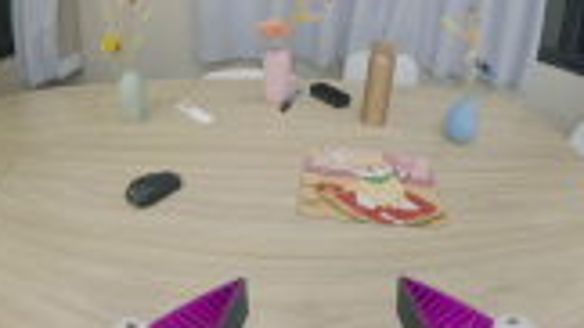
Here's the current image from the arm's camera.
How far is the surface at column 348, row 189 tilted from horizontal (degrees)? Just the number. 1
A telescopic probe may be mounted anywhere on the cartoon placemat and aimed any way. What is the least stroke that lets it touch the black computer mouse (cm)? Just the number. 21.3
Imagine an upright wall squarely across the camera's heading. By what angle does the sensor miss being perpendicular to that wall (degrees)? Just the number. 55
